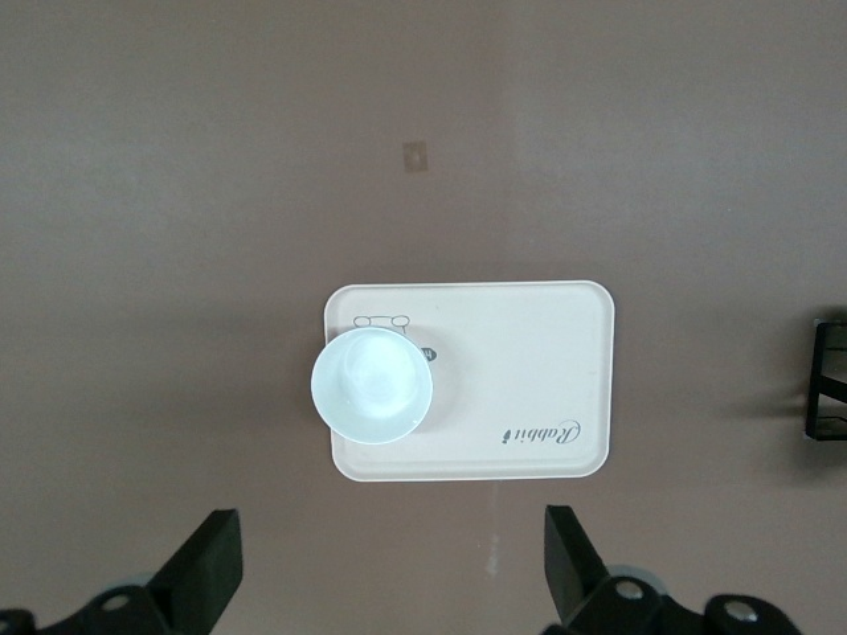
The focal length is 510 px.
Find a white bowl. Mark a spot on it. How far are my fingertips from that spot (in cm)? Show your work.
Where the fingertips would meet: pixel (395, 517), depth ≈ 16.4 cm
White bowl: pixel (372, 377), depth ≈ 54.5 cm
Ahead = object depth − fingertip depth = 54.5 − 16.4 = 38.1 cm
Right of the fingertips ≈ -4.8 cm
Down from the fingertips ≈ -0.4 cm
Distance = √(ahead² + right² + down²) = √(38.1² + (-4.8)² + (-0.4)²) = 38.4 cm
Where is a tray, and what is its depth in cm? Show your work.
Pixel: (519, 351)
Edge pixels: (468, 284), (472, 480)
Apparent size = √((472 − 468)² + (480 − 284)²) = 196 px
Real size ≈ 22.1 cm
Distance = focal length × real size ÷ apparent size = 510 × 22.1 ÷ 196 = 57.5 cm
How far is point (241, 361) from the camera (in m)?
0.559
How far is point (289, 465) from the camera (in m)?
0.578
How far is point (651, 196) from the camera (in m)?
0.529
